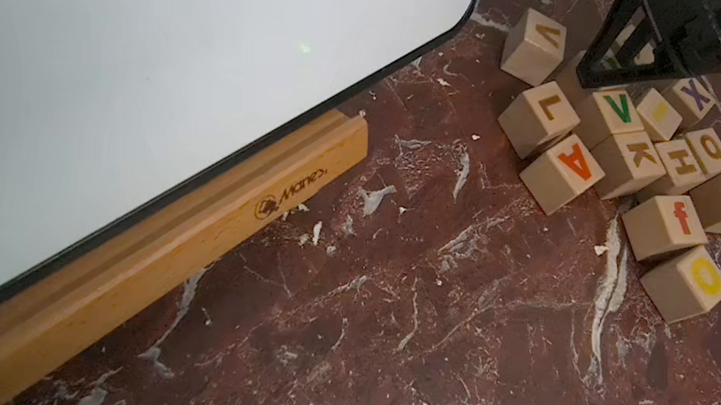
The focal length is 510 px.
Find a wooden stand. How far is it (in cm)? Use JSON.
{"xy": [93, 301], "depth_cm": 16.0}
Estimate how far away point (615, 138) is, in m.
0.321
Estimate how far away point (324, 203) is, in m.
0.270
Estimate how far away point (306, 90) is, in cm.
21.5
